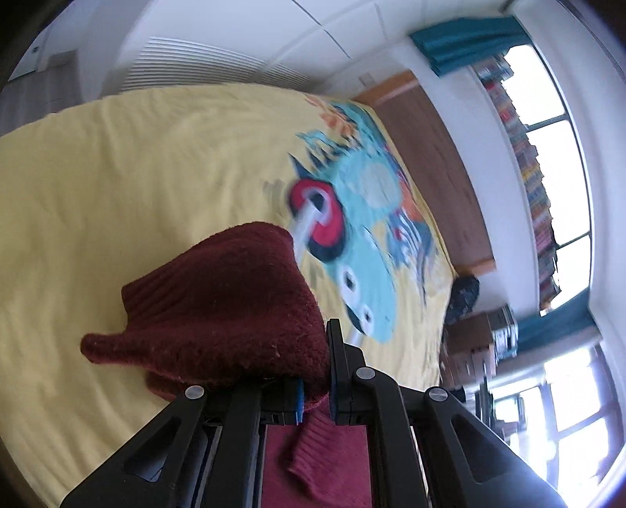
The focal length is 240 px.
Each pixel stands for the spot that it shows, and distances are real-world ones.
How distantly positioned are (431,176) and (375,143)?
55.1 centimetres

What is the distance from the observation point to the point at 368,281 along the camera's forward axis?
607mm

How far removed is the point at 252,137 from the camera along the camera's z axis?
1.423 feet

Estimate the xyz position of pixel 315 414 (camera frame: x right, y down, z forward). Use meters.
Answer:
(0.002, 0.222, 0.300)

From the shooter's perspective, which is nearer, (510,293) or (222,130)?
(222,130)

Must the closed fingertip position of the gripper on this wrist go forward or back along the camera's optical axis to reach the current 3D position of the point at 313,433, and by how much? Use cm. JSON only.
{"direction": "forward", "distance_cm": 14.9}

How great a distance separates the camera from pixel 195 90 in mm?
361

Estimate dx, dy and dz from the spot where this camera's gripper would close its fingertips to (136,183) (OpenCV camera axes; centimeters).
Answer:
(-21.5, -13.0, 9.1)

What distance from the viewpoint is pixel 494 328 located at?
154.8 centimetres

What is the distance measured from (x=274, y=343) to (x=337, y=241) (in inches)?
18.40

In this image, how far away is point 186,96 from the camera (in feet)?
1.095

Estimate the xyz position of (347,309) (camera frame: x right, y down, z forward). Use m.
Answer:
(0.069, 0.098, 0.483)

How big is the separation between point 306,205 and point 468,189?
1.428m

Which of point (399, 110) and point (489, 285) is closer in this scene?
point (399, 110)

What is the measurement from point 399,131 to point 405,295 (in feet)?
3.676

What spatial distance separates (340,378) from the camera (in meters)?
0.073

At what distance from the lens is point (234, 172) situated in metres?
0.365

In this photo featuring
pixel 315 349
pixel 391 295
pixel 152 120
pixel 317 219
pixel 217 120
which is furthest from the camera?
pixel 391 295

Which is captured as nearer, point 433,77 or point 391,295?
point 391,295

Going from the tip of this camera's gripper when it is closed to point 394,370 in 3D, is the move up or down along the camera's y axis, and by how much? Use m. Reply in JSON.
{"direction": "down", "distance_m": 0.260}

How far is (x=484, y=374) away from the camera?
4.914ft

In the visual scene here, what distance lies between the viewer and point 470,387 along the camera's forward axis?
1.626 meters

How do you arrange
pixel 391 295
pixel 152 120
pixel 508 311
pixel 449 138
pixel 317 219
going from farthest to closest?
1. pixel 508 311
2. pixel 449 138
3. pixel 391 295
4. pixel 317 219
5. pixel 152 120

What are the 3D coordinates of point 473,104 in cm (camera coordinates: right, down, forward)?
(106.3, -104.7, 106.1)

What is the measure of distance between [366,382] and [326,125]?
90.8 cm

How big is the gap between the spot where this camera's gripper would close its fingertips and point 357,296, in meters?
0.419

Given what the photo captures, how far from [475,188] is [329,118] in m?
1.173
